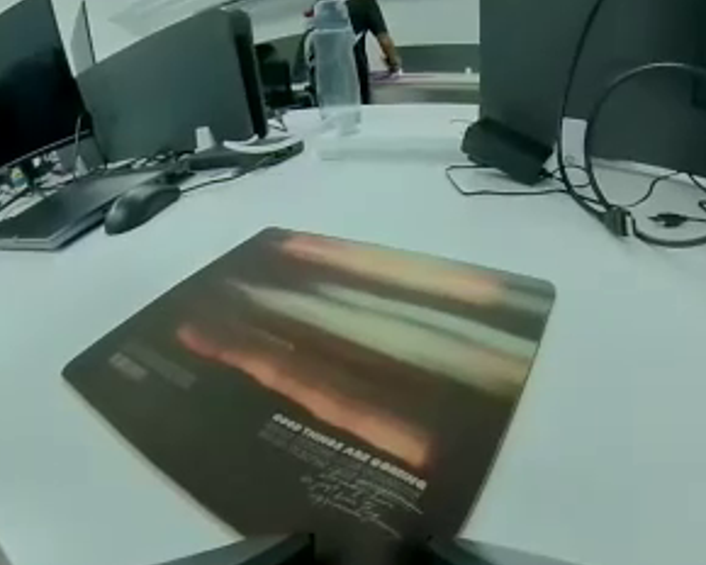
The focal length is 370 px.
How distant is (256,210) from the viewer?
0.378 metres

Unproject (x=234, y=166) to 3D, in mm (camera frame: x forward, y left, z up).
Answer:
(572, 184, 185)

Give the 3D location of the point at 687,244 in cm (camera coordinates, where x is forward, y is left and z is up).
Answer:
(21.1, -23.8, 3.9)

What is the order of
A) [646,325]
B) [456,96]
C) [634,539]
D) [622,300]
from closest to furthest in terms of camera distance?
[634,539]
[646,325]
[622,300]
[456,96]

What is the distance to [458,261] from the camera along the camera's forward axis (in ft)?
0.781

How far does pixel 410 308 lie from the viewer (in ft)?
0.649

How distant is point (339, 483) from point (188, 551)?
5.9 cm

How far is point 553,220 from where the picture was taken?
290 mm

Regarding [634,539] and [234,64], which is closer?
[634,539]

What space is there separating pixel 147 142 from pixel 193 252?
2.053ft

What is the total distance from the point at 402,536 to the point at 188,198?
1.558 feet

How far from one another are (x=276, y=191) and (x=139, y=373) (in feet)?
0.952

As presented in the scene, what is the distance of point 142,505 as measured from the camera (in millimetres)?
114

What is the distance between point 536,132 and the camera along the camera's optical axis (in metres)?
0.435

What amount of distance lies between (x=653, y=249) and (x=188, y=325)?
336 mm

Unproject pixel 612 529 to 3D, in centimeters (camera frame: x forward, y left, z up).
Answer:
(8.6, -8.6, -7.7)

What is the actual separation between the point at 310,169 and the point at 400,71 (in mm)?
3215

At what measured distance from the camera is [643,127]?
14.31 inches

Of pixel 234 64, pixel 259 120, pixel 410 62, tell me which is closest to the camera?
pixel 234 64

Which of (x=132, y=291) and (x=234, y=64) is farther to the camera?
(x=234, y=64)

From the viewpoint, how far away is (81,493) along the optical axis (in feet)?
0.392

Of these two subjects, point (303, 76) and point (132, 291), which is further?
point (303, 76)

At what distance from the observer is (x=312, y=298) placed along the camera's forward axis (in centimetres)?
21.8
